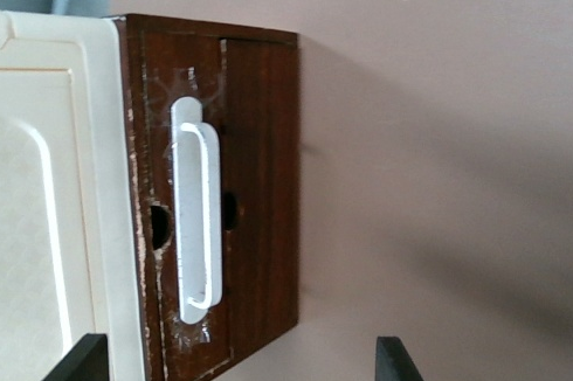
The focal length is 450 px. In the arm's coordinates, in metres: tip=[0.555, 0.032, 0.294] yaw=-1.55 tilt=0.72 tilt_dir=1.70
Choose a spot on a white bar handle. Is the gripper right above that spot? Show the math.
White bar handle: at (197, 226)
Spot straight below the gripper: (488, 171)
Gap right in the image ≈ -0.199 m
Gap up in the image ≈ -0.052 m
Image right, in the arm's axes = (cos(yaw), sin(yaw)) = (cos(-1.55), sin(-1.55)) = (0.021, -1.000)
Image up, in the arm's axes = (-sin(yaw), cos(yaw)) = (1.000, 0.021)
Move = gap right × image right + gap up × image up = -0.199 × (0.021, -1.000) + (-0.052) × (1.000, 0.021) = (-0.056, 0.198) m
Target = tip + move = (0.555, 0.032) + (-0.056, 0.198) = (0.499, 0.230) m
Distance to move = √((-0.056)² + 0.198²) = 0.206 m
Lined up (within 0.02 m)? 0.206 ≥ 0.02, so no
